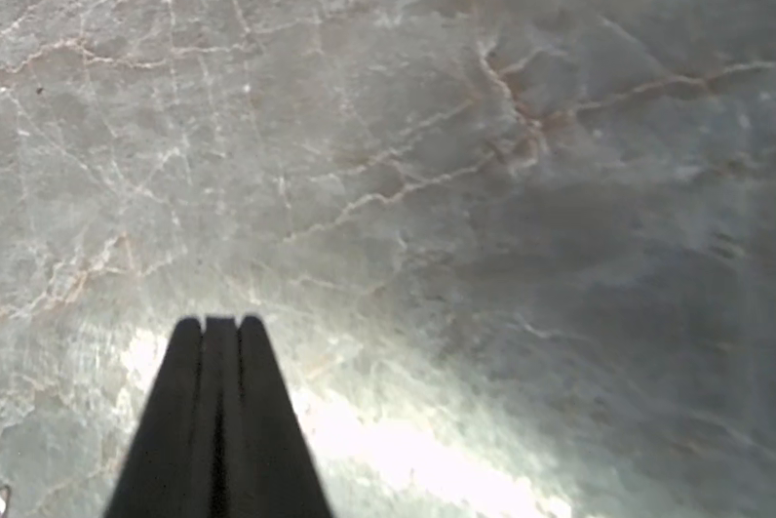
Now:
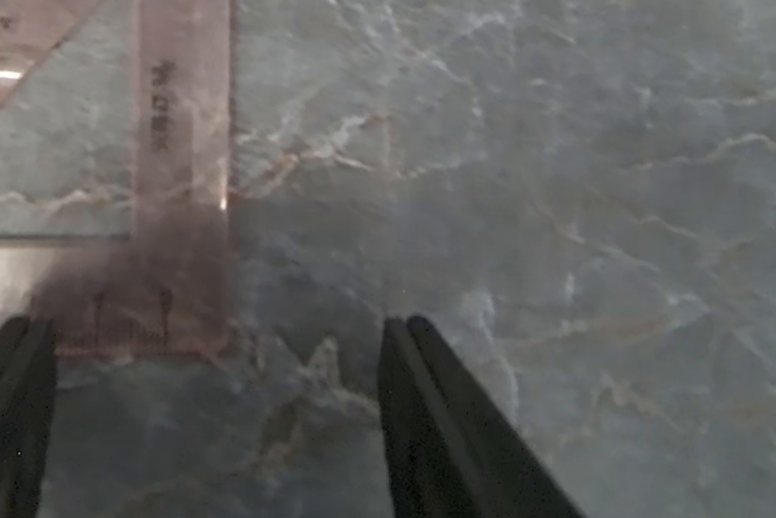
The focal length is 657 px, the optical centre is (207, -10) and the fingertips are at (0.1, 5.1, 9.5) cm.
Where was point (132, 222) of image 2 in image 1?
[20, 324]
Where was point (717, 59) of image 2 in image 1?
[328, 141]
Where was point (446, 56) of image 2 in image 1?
[151, 186]
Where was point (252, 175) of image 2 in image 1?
[67, 287]
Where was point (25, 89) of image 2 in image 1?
out of view
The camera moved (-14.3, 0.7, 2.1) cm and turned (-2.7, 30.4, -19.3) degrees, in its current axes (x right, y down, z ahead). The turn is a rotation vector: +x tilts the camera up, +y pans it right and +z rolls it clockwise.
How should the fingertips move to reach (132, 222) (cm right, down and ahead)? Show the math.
Match in image 1: (20, 324)
Lens distortion: small
Corrected for the turn = (20, 324) rotated by (2.7, -30.4, 19.3) degrees = (-626, 238)
Disparity in x = -626 − 132 = -758 px
Pixels from centre = -626 − 207 = -833 px
Depth = (focal length × move right − pixels from centre × move ahead) / disparity = (657 × (-14.3) − (-833) × 2.1) / (-758) = (-9395.1 − (-1749.3)) / (-758) = -7645.8 / (-758) = 10.1 cm
Right of the camera ≈ -1.2 cm
Down from the camera ≈ 3.3 cm
From the fingertips = (right, down, depth) − fingertips = (-1.2, 3.3, 10.1) − (0.1, 5.1, 9.5) = (-1.3, -1.8, 0.6) cm
Between the fingers? maybe
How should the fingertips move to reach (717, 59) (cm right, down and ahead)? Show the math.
Match in image 1: (328, 141)
Lens distortion: small
Corrected for the turn = (328, 141) rotated by (2.7, -30.4, 19.3) degrees = (-81, 89)
Disparity in x = -81 − 717 = -798 px
Pixels from centre = -81 − 207 = -288 px
Depth = (focal length × move right − pixels from centre × move ahead) / disparity = (657 × (-14.3) − (-288) × 2.1) / (-798) = (-9395.1 − (-604.8)) / (-798) = -8790.3 / (-798) = 11.0 cm
Right of the camera = (x − centre x) × depth / focal length = (717 − 207) × 11.0 / 657 = 8.5 cm
Down from the camera = (y − centre y) × depth / focal length = (59 − (-10)) × 11.0 / 657 = 1.2 cm
From the fingertips = (right, down, depth) − fingertips = (8.5, 1.2, 11.0) − (0.1, 5.1, 9.5) = (8.4, -3.9, 1.5) cm
Between the fingers? no
